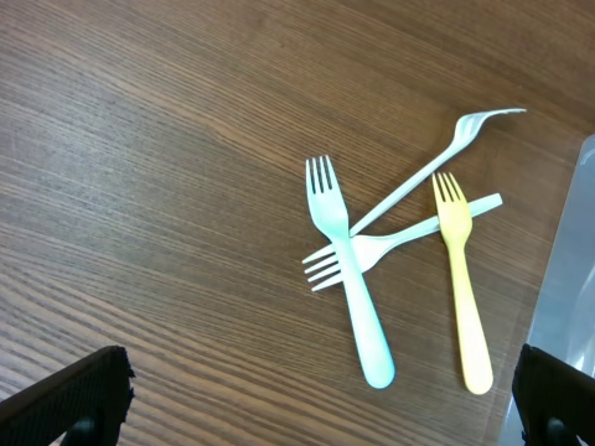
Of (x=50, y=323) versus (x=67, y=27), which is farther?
(x=67, y=27)

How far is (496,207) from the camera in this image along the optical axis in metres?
0.297

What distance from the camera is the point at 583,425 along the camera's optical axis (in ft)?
0.221

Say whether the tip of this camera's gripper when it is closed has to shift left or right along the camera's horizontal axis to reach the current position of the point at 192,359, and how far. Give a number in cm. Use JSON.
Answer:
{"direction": "left", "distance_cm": 6.9}

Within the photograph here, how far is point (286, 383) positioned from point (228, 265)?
0.084 m

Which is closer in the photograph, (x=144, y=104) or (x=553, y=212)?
(x=144, y=104)

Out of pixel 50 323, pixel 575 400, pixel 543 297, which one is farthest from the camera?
pixel 543 297

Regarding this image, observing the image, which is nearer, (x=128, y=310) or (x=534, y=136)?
(x=128, y=310)

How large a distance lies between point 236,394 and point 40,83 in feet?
0.748

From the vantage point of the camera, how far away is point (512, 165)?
30.4 centimetres

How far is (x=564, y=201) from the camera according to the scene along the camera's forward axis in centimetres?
30.8

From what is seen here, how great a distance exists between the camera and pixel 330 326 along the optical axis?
0.266 m

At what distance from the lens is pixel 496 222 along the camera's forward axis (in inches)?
11.64

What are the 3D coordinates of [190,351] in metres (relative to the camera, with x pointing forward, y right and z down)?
(0.251, -0.065, 0.079)

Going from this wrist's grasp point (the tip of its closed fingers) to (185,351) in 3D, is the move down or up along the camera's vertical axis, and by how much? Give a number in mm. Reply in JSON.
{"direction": "down", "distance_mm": 45}

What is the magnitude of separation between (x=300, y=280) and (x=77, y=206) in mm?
145

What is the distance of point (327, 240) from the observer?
0.897 feet

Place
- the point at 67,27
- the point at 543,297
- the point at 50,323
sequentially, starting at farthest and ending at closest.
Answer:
the point at 543,297 > the point at 67,27 > the point at 50,323

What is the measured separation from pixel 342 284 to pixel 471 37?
224 mm

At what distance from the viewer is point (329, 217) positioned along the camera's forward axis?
0.881ft

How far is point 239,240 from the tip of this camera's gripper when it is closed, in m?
0.176

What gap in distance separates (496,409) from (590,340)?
0.318 feet

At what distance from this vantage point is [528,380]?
0.281 ft

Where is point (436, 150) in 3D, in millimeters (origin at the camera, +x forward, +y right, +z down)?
(296, 105, -54)

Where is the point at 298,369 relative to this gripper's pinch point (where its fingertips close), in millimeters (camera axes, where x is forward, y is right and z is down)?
(164, -5, 61)

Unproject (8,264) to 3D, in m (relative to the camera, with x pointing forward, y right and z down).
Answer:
(0.243, -0.167, 0.024)

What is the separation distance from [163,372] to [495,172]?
0.272 m
